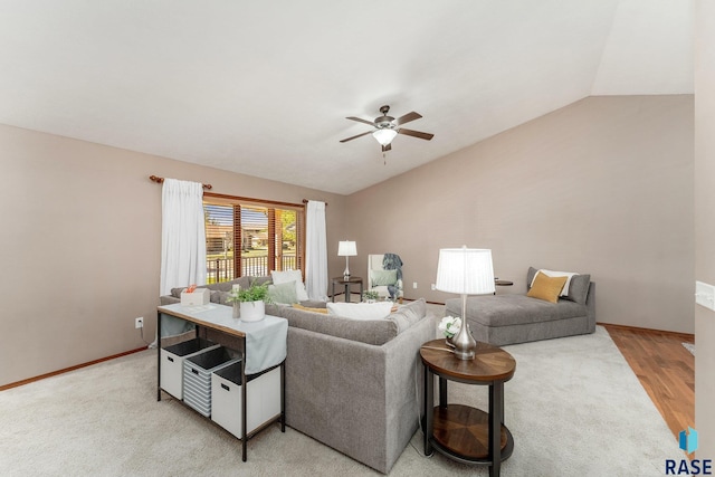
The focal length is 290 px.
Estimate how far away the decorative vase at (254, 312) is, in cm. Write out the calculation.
Edges: (239, 311), (265, 311)
Physical size ≈ 18.1 cm
Size in the image = 265 − 239 = 26 px
Depth = focal length × physical size / size in the image = 290 × 18.1 / 26 = 201.9 cm
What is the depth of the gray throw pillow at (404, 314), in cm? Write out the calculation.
Edges: (390, 321), (424, 299)
Physical size ≈ 30.1 cm
Size in the image = √((424 − 390)² + (321 − 299)²) = 40 px
Depth = focal length × physical size / size in the image = 290 × 30.1 / 40 = 218.2 cm
